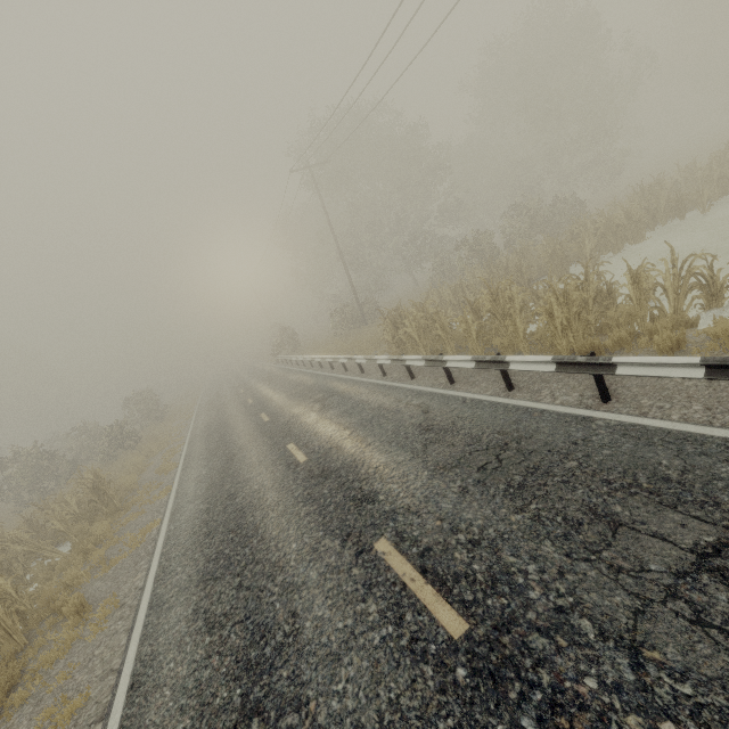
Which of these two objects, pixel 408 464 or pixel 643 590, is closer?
pixel 643 590

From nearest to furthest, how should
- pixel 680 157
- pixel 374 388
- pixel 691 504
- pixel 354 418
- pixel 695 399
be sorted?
pixel 691 504 < pixel 695 399 < pixel 354 418 < pixel 374 388 < pixel 680 157

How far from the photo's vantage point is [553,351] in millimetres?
8453

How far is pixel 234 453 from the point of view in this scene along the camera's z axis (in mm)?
11992

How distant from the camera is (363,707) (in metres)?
3.08

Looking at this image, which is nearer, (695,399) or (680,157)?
(695,399)

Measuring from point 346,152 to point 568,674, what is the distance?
3402 cm

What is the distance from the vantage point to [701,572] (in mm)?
2873

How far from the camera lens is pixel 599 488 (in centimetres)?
409

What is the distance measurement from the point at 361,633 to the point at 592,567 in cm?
232

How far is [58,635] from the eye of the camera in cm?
705

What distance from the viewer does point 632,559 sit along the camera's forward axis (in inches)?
126

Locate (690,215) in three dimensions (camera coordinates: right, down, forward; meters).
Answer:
(14.02, -6.39, 15.66)

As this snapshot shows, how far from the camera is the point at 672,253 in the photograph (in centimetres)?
765

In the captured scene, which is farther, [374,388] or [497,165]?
[497,165]

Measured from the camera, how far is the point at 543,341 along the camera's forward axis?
30.1ft

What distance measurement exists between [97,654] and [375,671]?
18.0 feet

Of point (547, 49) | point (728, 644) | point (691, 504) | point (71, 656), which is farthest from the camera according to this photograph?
point (547, 49)

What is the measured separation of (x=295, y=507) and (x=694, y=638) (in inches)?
220

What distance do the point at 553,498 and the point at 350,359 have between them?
11.3 metres

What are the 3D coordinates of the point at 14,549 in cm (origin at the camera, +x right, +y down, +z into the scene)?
(-1134, 599, 1180)

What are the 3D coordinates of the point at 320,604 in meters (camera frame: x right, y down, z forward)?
(-0.52, 2.86, 4.34)
